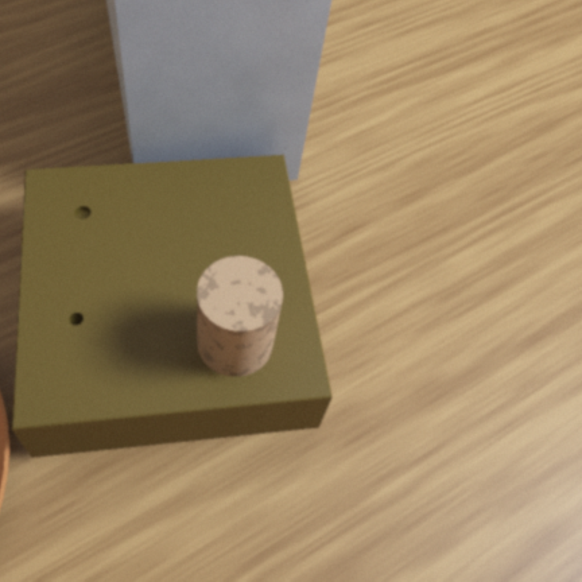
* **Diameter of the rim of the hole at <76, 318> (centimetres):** 0.5
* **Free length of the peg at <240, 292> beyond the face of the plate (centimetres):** 3.6
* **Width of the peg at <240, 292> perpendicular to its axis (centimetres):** 2.7
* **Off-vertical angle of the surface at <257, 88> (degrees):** 0
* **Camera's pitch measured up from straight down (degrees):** 30
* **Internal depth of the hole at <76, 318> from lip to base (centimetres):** 0.9
